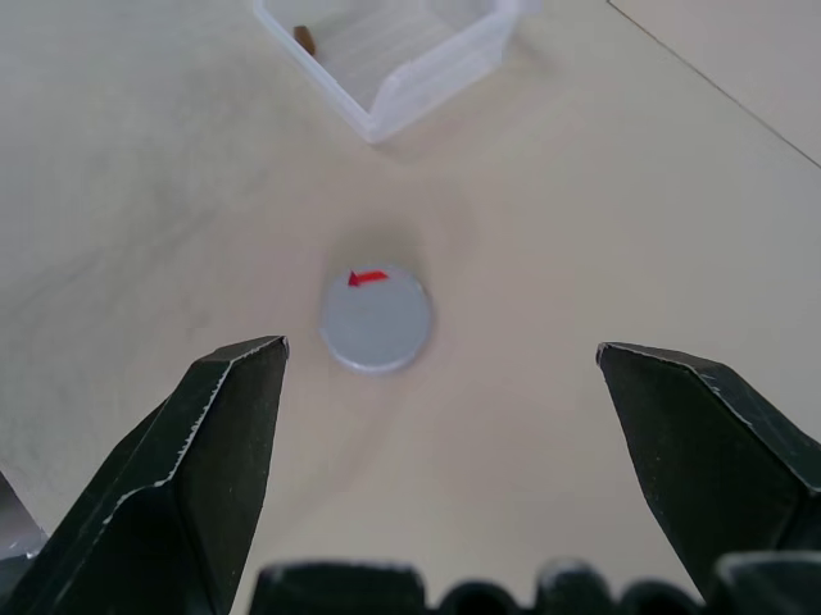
[request] Depth estimate for the lid, please. [centimetres] Reply in plain English.
[reply] Roughly 23.4 cm from the viewpoint.
[request] open gripper how much for the lid? [centimetres] Reply in plain English.
[reply] The lid: about 5.2 cm.
